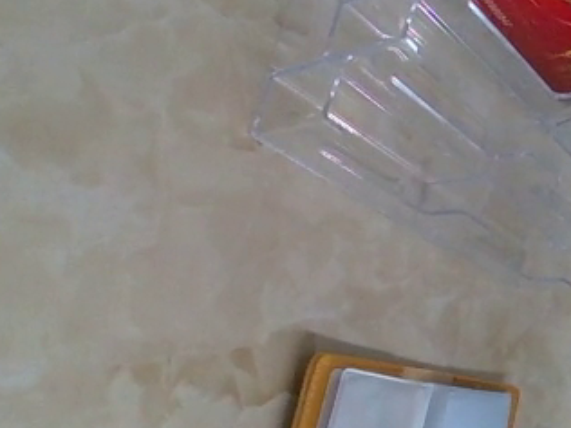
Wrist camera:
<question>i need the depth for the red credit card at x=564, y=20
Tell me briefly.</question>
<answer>Along the camera's viewing axis, the red credit card at x=564, y=20 is 8.4 in out.</answer>
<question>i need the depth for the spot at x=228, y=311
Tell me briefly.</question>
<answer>Along the camera's viewing axis, the spot at x=228, y=311 is 9.1 in out.</answer>
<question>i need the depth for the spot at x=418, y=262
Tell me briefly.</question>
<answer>Along the camera's viewing axis, the spot at x=418, y=262 is 11.9 in out.</answer>
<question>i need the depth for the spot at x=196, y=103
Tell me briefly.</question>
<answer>Along the camera's viewing axis, the spot at x=196, y=103 is 8.5 in out.</answer>
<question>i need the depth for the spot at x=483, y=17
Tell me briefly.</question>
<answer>Along the camera's viewing axis, the spot at x=483, y=17 is 8.7 in out.</answer>
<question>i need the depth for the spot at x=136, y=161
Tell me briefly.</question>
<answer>Along the camera's viewing axis, the spot at x=136, y=161 is 8.0 in out.</answer>
